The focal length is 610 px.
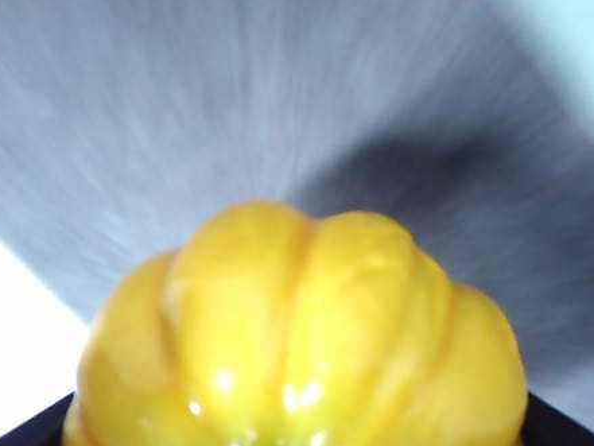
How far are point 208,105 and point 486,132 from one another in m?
0.070

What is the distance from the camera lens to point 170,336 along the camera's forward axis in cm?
9.1

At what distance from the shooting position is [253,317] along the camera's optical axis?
0.087 m

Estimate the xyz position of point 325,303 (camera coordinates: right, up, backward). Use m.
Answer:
(0.004, -0.012, -0.088)

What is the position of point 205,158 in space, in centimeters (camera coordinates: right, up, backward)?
(-2.4, 1.7, -16.3)

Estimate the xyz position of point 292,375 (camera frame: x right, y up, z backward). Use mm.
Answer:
(-1, -21, -84)

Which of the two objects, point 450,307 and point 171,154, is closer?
point 450,307

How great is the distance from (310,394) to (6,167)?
13.3cm

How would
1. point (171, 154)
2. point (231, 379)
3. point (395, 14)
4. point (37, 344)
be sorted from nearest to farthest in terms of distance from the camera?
point (231, 379) → point (395, 14) → point (171, 154) → point (37, 344)

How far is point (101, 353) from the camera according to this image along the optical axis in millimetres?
94

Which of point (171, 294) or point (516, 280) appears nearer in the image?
point (171, 294)

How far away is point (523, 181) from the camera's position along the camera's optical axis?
0.487 ft

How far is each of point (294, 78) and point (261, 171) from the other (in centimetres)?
2.5

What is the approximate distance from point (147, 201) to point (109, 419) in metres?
0.091

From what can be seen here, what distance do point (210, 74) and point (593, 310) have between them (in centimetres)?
11.4

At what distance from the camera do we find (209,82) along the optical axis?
0.512 feet

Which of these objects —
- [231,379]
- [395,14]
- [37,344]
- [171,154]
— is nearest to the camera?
[231,379]

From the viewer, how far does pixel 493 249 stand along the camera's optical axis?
0.155 metres

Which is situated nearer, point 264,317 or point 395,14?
point 264,317

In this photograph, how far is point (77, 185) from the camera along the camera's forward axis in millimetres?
173

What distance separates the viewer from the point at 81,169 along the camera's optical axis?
17.1 cm

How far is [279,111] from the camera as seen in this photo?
155 mm

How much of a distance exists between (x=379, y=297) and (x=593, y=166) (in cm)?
8.3
